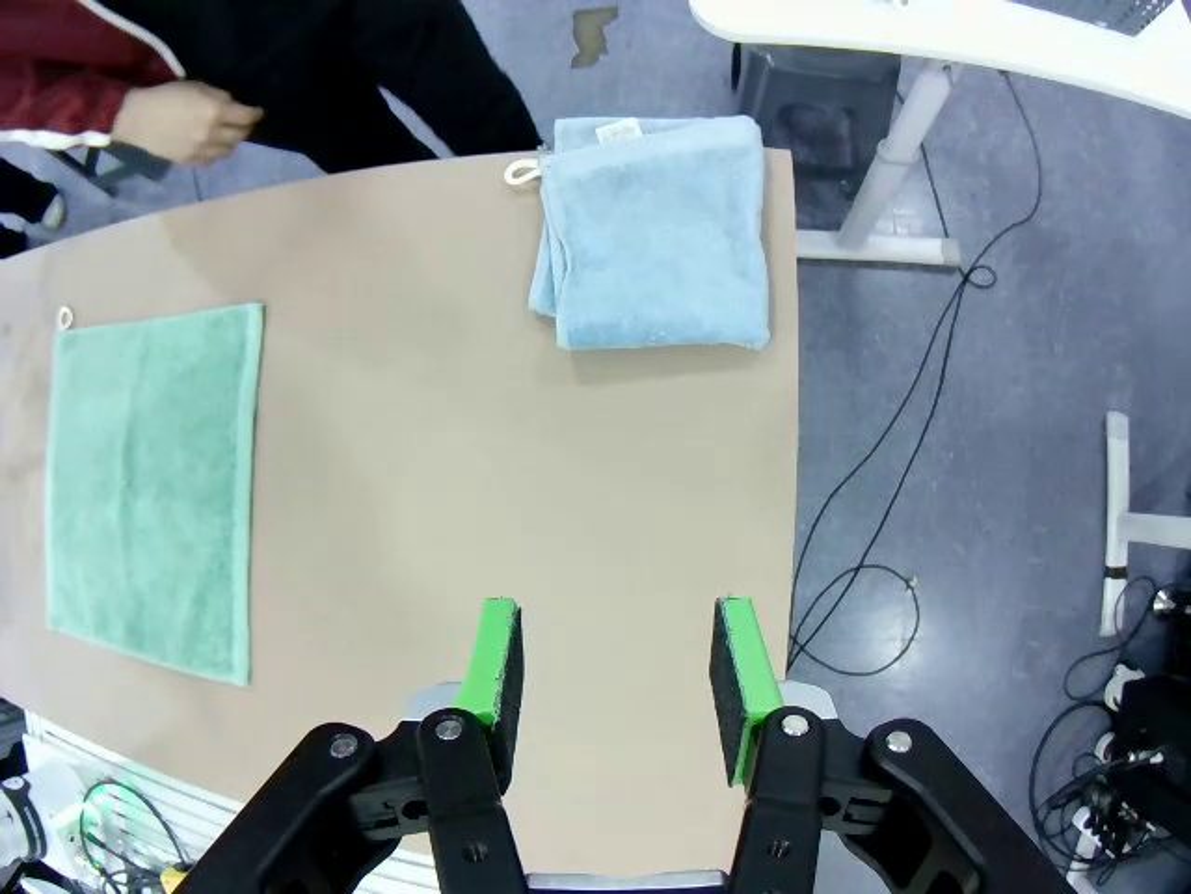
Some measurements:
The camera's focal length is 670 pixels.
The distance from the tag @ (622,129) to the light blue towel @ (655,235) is 9.7 cm.
